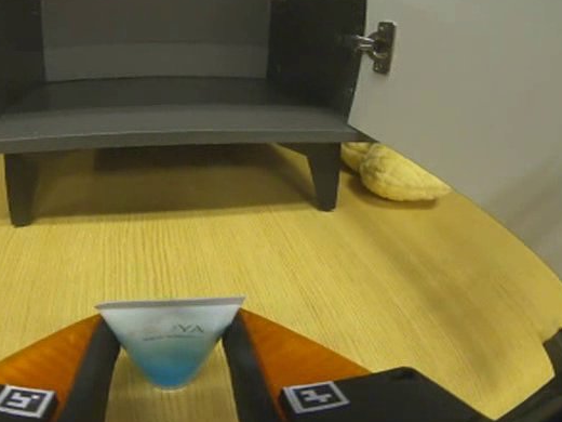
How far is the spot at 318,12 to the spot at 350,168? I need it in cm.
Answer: The spot at 318,12 and the spot at 350,168 sit about 26.2 centimetres from each other.
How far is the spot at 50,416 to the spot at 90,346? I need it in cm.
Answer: The spot at 50,416 and the spot at 90,346 sit about 5.1 centimetres from each other.
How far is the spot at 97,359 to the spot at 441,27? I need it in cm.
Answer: The spot at 97,359 and the spot at 441,27 sit about 33.4 centimetres from each other.
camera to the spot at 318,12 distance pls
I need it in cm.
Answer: The spot at 318,12 sits 41.3 centimetres from the camera.
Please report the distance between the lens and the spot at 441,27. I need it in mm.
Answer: The camera is separated from the spot at 441,27 by 235 millimetres.
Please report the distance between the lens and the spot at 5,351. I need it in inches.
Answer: From where the picture was taken, the spot at 5,351 is about 7.4 inches away.
